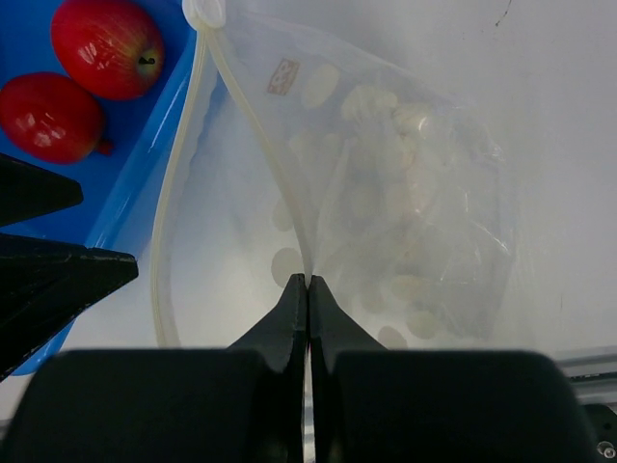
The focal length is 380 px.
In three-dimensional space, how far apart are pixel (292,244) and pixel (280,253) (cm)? 1.5cm
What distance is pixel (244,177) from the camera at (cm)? 35.7cm
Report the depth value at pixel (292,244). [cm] 35.8cm
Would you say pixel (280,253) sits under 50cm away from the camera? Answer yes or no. yes
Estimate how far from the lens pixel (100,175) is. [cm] 37.1cm
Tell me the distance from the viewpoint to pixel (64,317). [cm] 16.1cm
